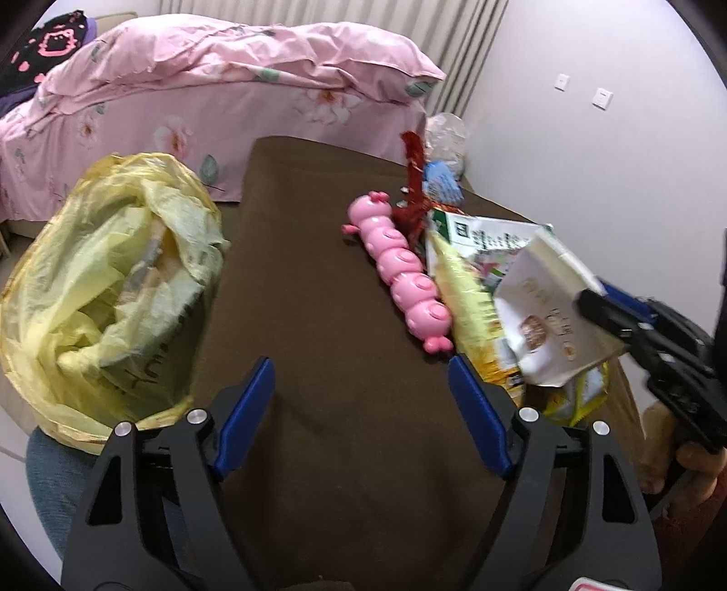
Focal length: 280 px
how far away is point [419, 390] from the camera in this shot
1: 427 mm
2: 102 mm
3: 164 mm
4: 265 mm
3
Need depth of point [506, 441] from the camera.
1: 138 mm
2: 63 mm
3: 29 mm
4: 302 mm
2
Point [421, 181] — depth?
1: 149 mm
2: 215 mm
2
